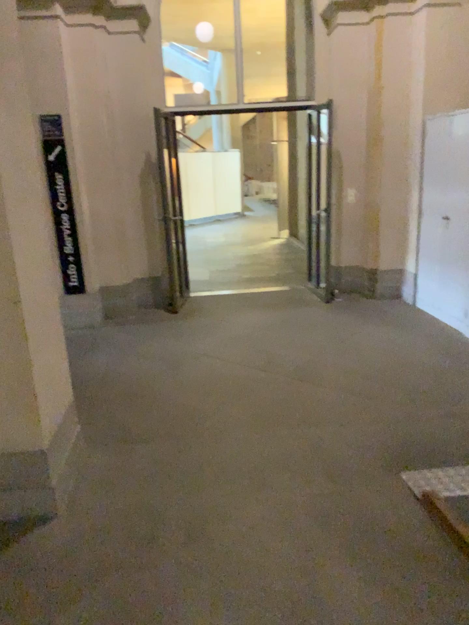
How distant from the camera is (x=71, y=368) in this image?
4230 millimetres

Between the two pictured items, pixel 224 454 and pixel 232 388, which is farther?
pixel 232 388

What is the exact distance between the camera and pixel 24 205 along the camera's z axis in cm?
224

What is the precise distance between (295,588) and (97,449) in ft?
4.81

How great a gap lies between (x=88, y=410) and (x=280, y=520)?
1.69 meters

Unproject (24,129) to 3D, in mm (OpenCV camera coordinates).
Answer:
(-915, -772, 2260)

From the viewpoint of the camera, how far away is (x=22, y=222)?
223cm

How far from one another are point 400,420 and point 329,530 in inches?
44.2

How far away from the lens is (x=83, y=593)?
1971 mm

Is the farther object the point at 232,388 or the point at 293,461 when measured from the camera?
the point at 232,388

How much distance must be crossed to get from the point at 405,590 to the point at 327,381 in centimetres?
194

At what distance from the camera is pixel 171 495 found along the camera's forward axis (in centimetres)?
254

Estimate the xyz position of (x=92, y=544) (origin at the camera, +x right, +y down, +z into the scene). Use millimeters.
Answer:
(-607, 1031, 2227)

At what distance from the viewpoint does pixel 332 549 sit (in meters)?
2.13

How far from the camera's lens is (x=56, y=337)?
261cm

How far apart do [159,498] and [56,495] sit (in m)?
0.48

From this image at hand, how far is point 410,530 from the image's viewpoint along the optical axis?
2.22 metres

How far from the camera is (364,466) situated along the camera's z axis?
8.87 feet

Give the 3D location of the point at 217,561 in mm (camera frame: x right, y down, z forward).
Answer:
(-65, 1043, 2102)

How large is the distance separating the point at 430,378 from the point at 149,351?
232 centimetres
